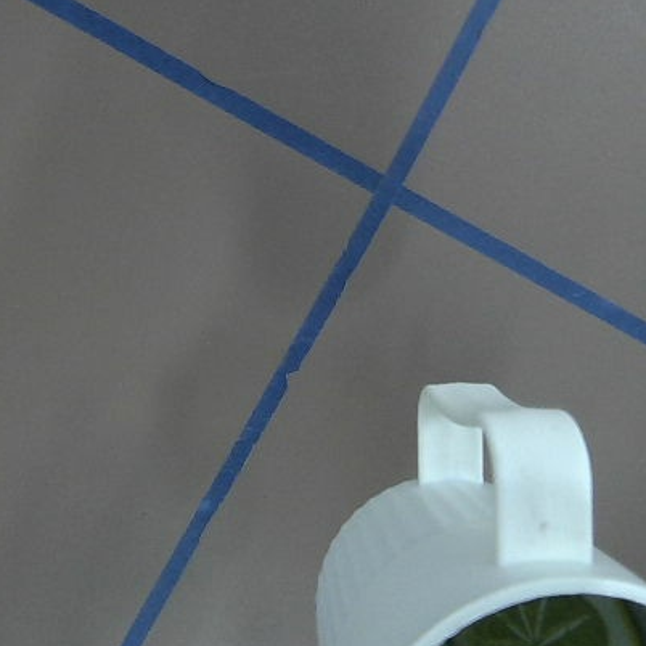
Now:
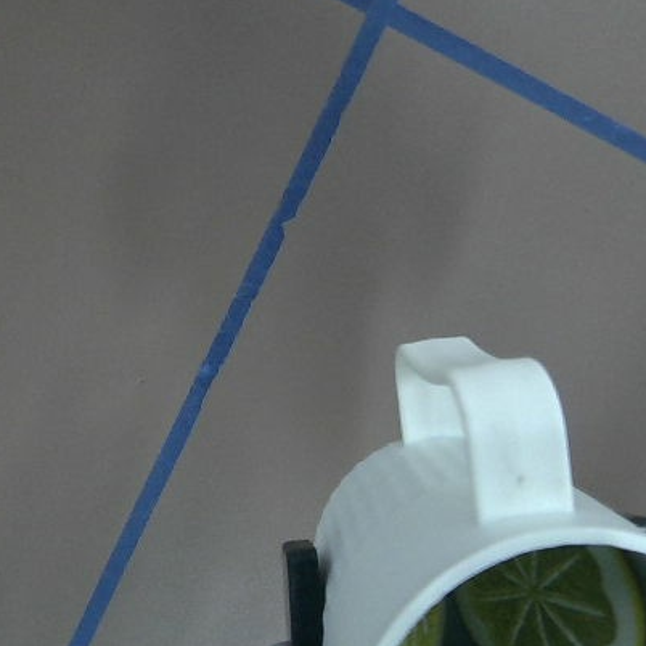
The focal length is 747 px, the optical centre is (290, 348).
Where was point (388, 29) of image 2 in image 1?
[393, 208]
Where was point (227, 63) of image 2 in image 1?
[243, 231]
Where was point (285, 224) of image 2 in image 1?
[289, 375]
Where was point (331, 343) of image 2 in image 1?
[327, 486]
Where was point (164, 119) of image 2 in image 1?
[182, 278]
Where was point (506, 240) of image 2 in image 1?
hidden
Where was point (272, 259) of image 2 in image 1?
[275, 407]
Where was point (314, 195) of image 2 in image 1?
[317, 351]
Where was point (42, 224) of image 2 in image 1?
[61, 365]
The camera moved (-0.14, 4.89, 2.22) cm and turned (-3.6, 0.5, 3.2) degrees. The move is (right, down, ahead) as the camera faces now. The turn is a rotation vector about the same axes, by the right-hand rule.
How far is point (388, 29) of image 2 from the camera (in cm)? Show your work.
In image 1: (393, 208)
Lens distortion: small
Corrected for the turn = (393, 208) rotated by (3.6, -0.5, -3.2) degrees = (378, 154)
Disparity in y = 154 − 29 = 125 px
Pixels from centre = 154 − 348 = -194 px
Depth = (focal length × move down − pixels from centre × move ahead) ÷ disparity = (747 × 4.89 − (-194) × 2.22) ÷ 125 = (3652.83 − (-430.68)) ÷ 125 = 4083.51 ÷ 125 = 32.7 cm
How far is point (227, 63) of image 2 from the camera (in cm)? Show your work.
In image 1: (243, 231)
Lens distortion: small
Corrected for the turn = (243, 231) rotated by (3.6, -0.5, -3.2) degrees = (228, 185)
Disparity in y = 185 − 63 = 122 px
Pixels from centre = 185 − 348 = -163 px
Depth = (focal length × move down − pixels from centre × move ahead) ÷ disparity = (747 × 4.89 − (-163) × 2.22) ÷ 122 = (3652.83 − (-361.86)) ÷ 122 = 4014.69 ÷ 122 = 32.9 cm
